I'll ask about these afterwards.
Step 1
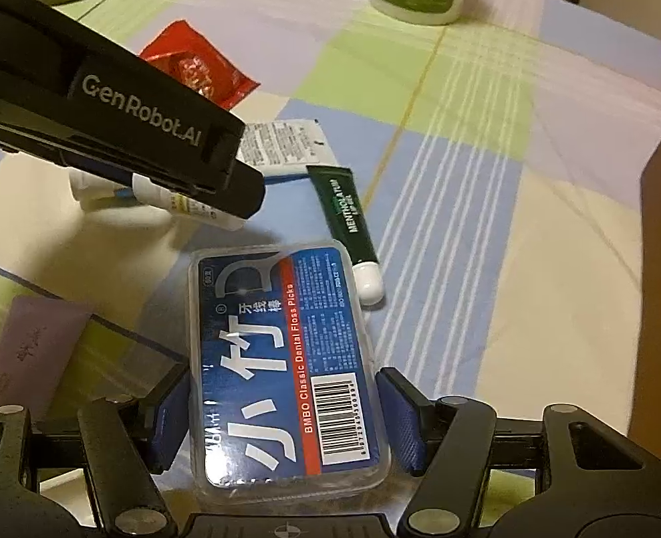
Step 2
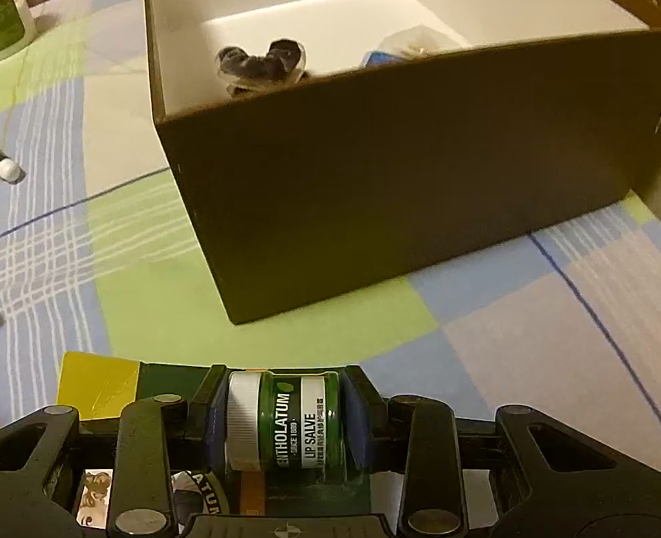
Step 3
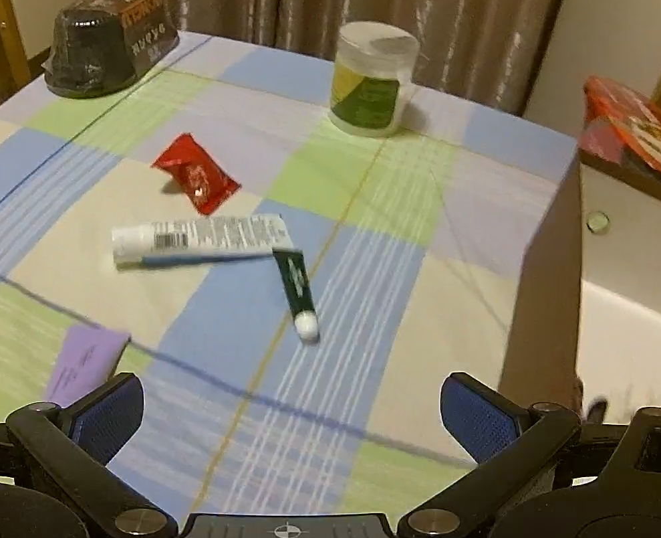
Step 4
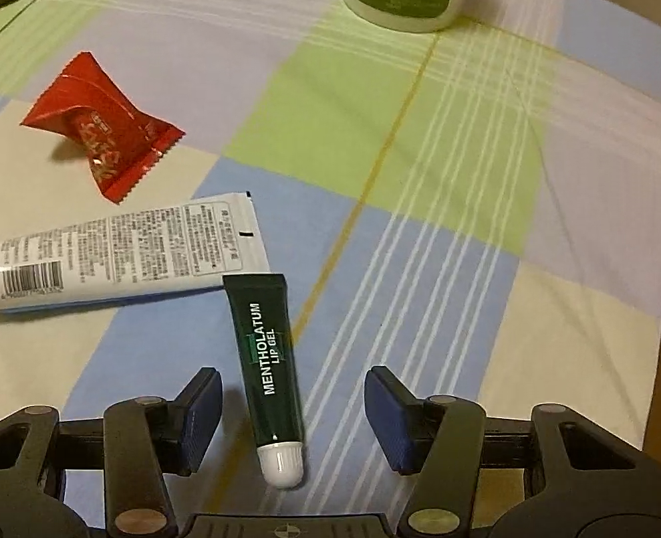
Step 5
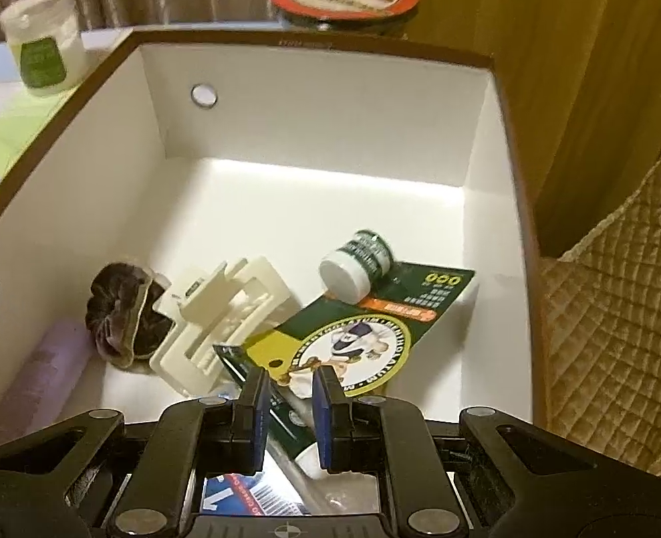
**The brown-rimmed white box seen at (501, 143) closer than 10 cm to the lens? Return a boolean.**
False

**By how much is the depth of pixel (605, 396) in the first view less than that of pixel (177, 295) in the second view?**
4.5 cm.

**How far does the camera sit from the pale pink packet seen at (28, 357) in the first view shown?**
Around 17.4 cm.

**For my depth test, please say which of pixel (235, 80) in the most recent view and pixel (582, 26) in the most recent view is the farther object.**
Pixel (582, 26) in the most recent view.

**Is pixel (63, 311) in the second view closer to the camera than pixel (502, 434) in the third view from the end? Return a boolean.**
False

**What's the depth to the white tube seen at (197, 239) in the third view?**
Around 35.6 cm.

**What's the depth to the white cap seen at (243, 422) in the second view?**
Around 12.1 cm.

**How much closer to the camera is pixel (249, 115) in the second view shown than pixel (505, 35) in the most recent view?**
41.9 cm.

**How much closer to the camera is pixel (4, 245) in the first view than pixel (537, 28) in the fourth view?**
7.4 cm.

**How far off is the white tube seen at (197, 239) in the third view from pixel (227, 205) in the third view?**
Around 6.4 cm.

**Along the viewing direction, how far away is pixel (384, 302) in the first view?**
Around 21.8 cm.

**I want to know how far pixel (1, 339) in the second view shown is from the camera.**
Around 22.6 cm.

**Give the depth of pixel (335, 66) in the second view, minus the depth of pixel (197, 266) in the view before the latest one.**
17.0 cm.

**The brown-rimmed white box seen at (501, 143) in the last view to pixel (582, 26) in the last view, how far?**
Around 45.0 cm.

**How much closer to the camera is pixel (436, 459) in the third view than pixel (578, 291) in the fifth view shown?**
42.3 cm.

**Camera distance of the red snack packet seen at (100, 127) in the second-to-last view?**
Around 20.0 cm.

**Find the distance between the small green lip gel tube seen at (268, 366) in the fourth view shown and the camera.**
Around 17.3 cm.

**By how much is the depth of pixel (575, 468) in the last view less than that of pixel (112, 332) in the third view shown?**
24.1 cm.

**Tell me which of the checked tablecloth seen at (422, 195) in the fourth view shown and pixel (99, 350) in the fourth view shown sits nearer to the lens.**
Pixel (99, 350) in the fourth view shown.

